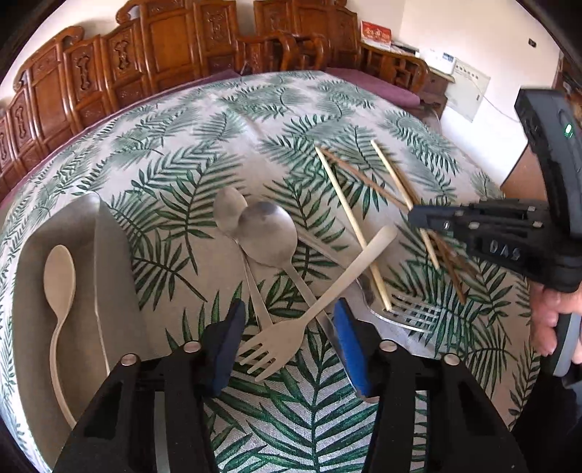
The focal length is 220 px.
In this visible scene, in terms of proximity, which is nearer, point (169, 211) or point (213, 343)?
point (213, 343)

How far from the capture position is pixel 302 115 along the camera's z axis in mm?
305

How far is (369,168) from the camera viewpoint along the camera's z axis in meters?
0.234

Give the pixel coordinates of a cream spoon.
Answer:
(58, 277)

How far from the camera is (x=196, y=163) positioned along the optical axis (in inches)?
8.79

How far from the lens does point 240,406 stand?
10.6 cm

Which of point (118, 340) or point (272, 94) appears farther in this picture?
point (272, 94)

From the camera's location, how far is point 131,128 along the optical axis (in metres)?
0.296

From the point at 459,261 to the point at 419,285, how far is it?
65 millimetres

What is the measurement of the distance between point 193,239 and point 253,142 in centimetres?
15.1

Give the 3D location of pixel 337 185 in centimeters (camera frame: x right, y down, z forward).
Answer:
(4.5, -6.0, 20.5)

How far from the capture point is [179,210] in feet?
0.607

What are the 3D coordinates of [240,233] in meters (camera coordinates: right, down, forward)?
(-0.039, -0.011, 0.170)

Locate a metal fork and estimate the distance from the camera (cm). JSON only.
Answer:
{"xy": [407, 313], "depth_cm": 14.3}

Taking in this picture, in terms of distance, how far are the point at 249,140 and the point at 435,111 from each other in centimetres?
166.9

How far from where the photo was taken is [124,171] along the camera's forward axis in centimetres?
21.9

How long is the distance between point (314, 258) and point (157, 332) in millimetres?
126

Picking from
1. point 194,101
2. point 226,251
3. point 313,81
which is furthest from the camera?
point 313,81

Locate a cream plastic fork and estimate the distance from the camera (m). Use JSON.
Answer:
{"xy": [326, 297], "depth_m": 0.148}

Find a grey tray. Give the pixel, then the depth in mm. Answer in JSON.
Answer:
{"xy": [113, 262], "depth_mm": 116}

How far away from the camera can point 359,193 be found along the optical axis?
0.682 feet
